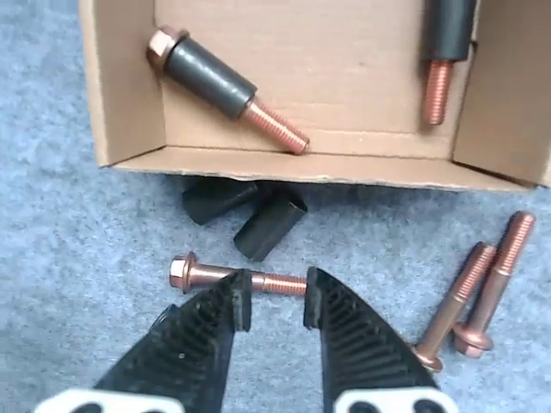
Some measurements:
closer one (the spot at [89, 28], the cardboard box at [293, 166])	spot at [89, 28]
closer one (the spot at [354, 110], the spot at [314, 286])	spot at [314, 286]
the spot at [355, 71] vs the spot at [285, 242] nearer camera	spot at [355, 71]
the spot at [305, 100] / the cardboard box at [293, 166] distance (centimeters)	3.9
